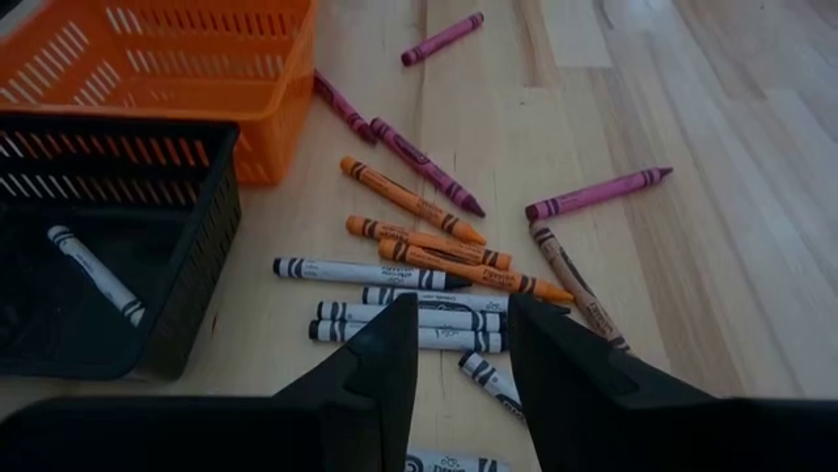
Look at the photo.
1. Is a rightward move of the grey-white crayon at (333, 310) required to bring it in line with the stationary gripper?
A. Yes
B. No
A
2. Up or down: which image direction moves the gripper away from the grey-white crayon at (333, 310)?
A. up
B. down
A
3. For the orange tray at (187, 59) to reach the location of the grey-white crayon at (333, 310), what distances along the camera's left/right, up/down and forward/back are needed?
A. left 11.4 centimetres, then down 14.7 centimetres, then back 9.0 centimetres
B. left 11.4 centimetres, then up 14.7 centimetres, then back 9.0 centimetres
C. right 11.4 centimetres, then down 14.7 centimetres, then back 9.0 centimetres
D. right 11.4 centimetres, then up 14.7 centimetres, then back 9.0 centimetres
C
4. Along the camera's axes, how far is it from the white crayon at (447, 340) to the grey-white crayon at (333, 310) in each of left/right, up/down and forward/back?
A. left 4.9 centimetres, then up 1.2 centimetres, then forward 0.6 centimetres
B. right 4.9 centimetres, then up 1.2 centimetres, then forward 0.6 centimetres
A
